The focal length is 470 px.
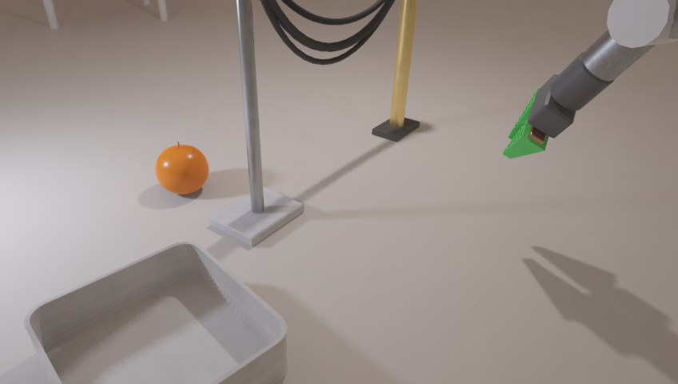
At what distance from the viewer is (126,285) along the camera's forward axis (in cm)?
51.7

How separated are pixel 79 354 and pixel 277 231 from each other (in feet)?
0.92

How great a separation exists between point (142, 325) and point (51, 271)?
16.7cm

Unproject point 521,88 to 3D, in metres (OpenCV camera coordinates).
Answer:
(0.489, -0.277, 1.251)

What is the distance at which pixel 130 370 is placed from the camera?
45.5cm

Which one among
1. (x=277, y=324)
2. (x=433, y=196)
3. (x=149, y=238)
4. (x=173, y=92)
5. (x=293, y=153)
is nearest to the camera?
(x=277, y=324)

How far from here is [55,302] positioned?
18.35 inches

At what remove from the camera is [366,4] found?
2.30 m

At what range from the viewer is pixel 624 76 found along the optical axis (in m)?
1.38

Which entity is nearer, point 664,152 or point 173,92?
point 664,152

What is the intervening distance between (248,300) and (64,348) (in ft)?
0.62

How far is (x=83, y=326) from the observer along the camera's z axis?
1.638 ft

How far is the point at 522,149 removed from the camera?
1.897 feet

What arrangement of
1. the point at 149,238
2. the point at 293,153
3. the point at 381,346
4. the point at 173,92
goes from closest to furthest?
1. the point at 381,346
2. the point at 149,238
3. the point at 293,153
4. the point at 173,92

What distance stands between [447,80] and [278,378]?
3.394 feet

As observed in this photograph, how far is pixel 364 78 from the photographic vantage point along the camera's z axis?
4.195 feet

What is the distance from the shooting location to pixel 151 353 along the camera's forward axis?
1.552 feet

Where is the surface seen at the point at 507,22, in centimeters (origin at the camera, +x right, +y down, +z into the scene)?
(72.6, -72.9, 201.4)

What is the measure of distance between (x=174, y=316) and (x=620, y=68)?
0.54 m

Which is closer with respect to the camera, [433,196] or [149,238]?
[149,238]

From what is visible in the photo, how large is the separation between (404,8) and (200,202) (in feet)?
1.62

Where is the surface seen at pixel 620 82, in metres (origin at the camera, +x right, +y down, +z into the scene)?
(0.798, -0.309, 1.322)

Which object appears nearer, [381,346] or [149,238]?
[381,346]
